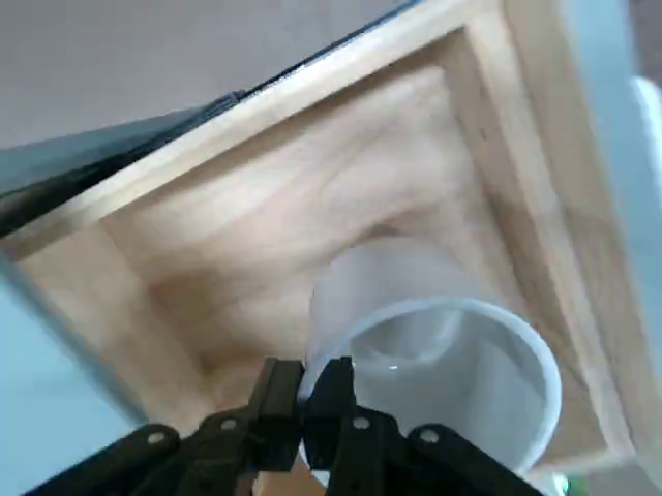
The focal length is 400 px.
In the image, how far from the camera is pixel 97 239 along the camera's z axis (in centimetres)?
28.6

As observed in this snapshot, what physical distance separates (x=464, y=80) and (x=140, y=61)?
355 millimetres

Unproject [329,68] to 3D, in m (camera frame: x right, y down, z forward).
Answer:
(-0.002, -0.077, 0.167)

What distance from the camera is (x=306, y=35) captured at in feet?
1.286

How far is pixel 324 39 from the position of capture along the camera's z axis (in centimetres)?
39.2

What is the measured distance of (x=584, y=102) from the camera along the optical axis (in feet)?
0.447

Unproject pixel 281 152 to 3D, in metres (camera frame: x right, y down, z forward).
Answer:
(-0.036, -0.069, 0.275)

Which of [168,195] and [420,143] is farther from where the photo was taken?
[168,195]

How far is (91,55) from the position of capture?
1.344ft

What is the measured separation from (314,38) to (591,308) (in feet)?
1.112

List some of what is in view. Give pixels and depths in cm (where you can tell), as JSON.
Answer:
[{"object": "cup", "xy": [446, 352]}, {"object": "tray floor", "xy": [259, 218], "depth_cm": 29.7}]

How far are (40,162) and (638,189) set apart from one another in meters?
0.249

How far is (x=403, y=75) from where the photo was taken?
249mm

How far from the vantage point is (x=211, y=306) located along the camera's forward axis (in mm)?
330

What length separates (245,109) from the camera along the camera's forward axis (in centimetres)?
17.7

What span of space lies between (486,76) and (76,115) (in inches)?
17.48

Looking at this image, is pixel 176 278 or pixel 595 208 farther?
pixel 176 278
